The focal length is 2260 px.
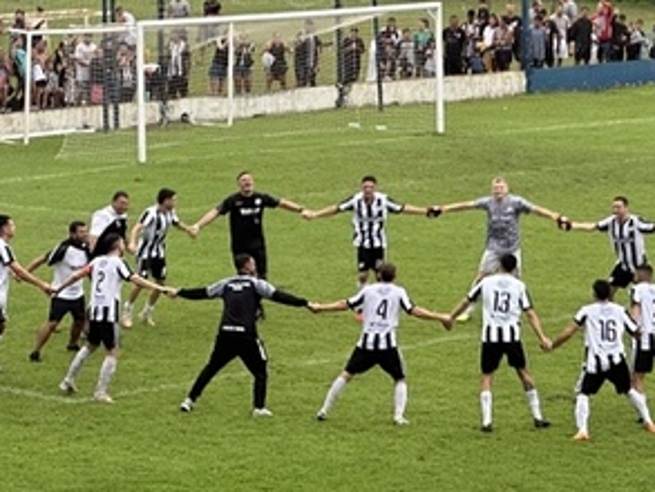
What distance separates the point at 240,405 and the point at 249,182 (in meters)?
4.23

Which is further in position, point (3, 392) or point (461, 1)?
point (461, 1)

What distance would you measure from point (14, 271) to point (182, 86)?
25.6 m

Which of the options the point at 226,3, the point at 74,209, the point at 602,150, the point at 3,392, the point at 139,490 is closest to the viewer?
the point at 139,490

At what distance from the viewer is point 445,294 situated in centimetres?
3001

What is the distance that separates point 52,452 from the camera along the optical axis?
22164 millimetres

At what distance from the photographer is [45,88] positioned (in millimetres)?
48655

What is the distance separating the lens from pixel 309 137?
47674 millimetres

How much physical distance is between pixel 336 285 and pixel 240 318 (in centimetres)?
835

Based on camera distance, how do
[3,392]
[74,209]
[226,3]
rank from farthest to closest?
1. [226,3]
2. [74,209]
3. [3,392]

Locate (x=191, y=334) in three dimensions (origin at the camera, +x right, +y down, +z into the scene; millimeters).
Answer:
(-1679, 1085, 28000)

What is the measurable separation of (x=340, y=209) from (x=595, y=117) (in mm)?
23279

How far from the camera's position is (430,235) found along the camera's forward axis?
35351 millimetres

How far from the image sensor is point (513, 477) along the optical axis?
828 inches

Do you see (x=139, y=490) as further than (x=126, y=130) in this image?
No

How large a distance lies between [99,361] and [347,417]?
418 cm

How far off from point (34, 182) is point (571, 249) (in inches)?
448

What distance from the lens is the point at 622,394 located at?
22.9 meters

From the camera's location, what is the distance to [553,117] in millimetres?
50867

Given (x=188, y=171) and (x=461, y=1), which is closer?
(x=188, y=171)

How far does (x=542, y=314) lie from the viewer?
2885cm

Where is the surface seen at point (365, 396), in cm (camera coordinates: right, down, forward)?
(41, 162, 2434)

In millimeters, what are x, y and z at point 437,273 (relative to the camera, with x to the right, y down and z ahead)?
(1532, 390, 31595)
